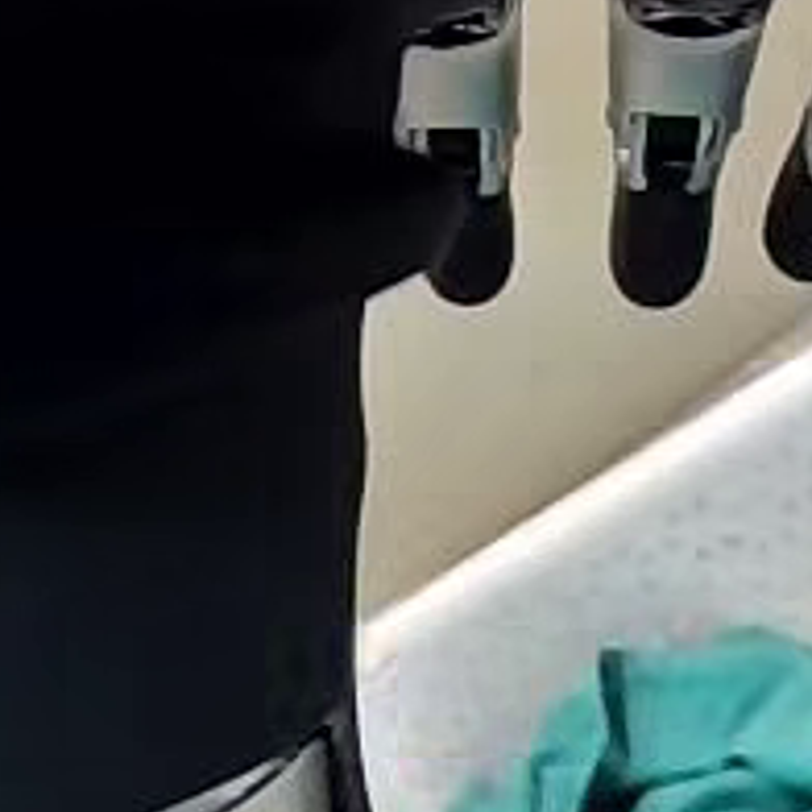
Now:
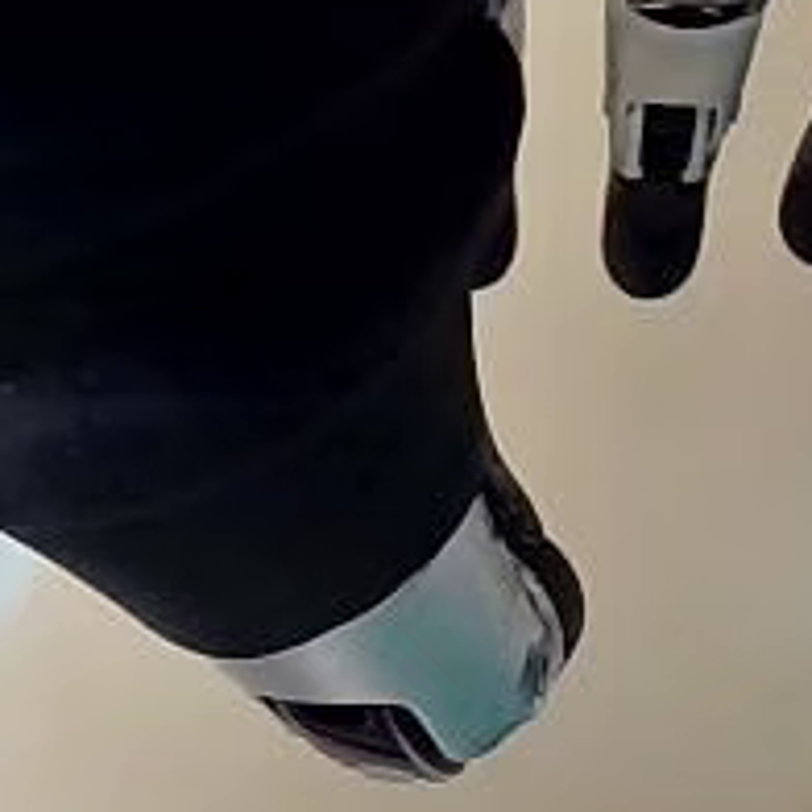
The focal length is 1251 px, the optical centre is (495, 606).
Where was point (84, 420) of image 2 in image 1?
on the gripper
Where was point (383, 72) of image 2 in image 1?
on the gripper
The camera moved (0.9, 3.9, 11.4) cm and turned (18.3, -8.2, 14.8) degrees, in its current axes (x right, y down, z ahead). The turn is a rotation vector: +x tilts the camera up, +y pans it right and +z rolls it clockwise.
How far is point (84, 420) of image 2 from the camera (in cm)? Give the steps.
In image 1: it moves with the camera, so can't triangulate
Estimated depth: about 5.8 cm
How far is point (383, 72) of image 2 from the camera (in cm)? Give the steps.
In image 1: it moves with the camera, so can't triangulate
Estimated depth: about 5.5 cm
